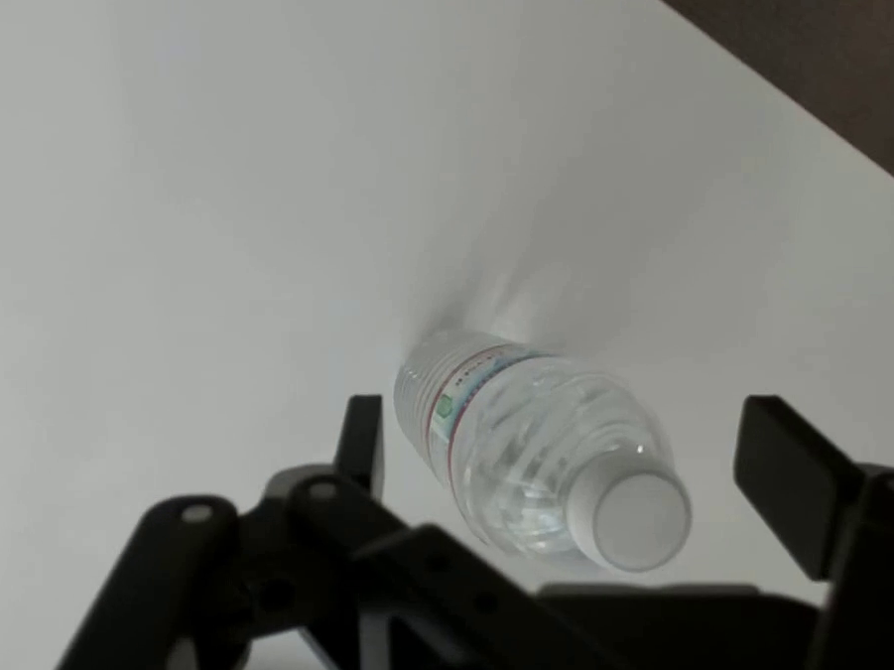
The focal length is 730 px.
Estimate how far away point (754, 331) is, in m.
0.381
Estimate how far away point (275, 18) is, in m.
0.326
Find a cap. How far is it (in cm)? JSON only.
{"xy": [628, 511], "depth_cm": 15.8}
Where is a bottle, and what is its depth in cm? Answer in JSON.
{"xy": [536, 437], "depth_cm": 19.0}
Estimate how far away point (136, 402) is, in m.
0.332
